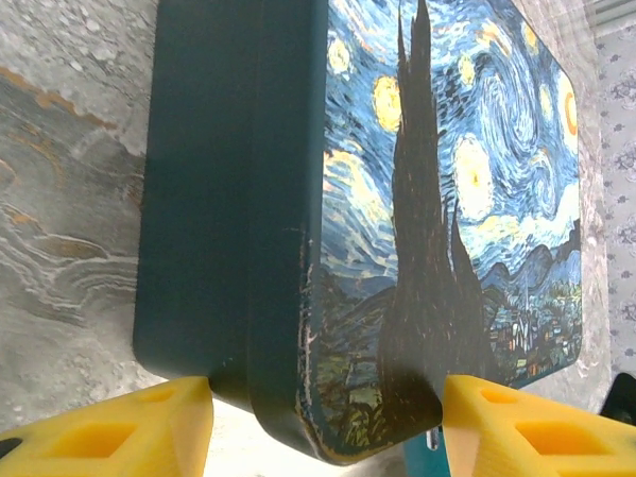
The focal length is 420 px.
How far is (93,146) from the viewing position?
0.11 m

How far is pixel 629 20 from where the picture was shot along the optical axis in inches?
25.85

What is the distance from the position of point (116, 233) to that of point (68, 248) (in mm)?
13

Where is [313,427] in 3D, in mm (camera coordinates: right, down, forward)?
(-1, 30, 65)

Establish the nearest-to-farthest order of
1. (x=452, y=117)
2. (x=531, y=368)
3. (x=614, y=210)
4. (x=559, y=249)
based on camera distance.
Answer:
(x=452, y=117)
(x=531, y=368)
(x=559, y=249)
(x=614, y=210)

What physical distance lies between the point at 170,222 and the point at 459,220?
0.229 feet

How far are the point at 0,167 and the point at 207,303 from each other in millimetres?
61

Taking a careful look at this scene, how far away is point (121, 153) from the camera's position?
4.63 inches

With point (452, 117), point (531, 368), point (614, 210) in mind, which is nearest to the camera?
point (452, 117)

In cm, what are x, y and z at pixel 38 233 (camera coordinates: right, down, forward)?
(-7.0, -0.1, 10.2)

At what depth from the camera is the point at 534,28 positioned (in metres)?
0.41

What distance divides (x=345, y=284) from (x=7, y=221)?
0.276 ft

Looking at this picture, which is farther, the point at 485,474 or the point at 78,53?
the point at 78,53

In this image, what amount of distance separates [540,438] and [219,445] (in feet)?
0.34

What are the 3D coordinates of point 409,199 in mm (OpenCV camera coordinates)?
(19, -8, 85)

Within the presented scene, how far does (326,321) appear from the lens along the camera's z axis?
0.07 meters

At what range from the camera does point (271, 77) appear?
7.2 centimetres

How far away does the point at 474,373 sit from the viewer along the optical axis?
10.5 cm

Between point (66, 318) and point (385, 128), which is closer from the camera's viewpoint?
point (385, 128)

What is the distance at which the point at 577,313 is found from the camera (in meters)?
0.18

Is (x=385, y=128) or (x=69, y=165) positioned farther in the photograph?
(x=69, y=165)

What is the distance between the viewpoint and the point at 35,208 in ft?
0.33

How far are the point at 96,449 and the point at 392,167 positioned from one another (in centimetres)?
7.4
